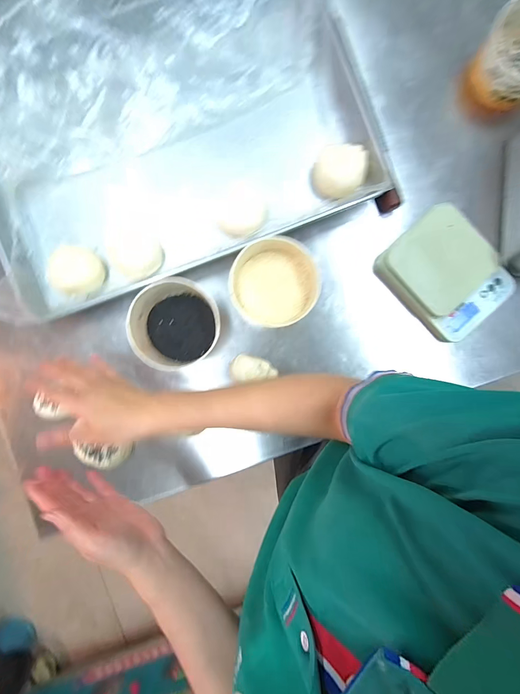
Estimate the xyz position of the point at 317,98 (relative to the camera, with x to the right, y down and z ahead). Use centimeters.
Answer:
(9.5, -40.8, 50.3)

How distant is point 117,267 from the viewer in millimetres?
499

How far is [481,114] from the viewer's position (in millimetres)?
518

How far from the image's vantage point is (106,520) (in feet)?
1.106

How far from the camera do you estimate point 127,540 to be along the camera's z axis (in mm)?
318

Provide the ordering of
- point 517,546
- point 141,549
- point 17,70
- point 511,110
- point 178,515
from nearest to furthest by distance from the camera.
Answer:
1. point 517,546
2. point 141,549
3. point 17,70
4. point 511,110
5. point 178,515

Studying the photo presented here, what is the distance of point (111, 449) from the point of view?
18.67 inches

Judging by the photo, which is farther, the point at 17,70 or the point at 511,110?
the point at 511,110

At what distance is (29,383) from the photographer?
1.691ft

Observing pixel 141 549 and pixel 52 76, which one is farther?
pixel 52 76

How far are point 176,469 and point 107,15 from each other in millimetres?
690

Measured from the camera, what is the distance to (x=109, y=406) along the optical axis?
339mm

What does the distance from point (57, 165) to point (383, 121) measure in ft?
1.841

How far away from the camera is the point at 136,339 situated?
0.458 m

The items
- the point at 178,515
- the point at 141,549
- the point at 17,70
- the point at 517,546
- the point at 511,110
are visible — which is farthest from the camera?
the point at 178,515

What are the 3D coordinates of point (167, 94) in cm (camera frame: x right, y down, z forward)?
(-14.8, -40.3, 49.0)

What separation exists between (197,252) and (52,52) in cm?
34.7

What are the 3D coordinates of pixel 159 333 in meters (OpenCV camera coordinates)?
(-0.164, -0.022, 0.500)

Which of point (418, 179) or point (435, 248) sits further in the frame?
point (418, 179)

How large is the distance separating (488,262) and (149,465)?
64.6cm

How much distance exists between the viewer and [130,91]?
1.578ft

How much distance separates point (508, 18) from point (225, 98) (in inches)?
17.72

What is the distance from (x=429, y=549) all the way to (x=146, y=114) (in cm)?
64.5
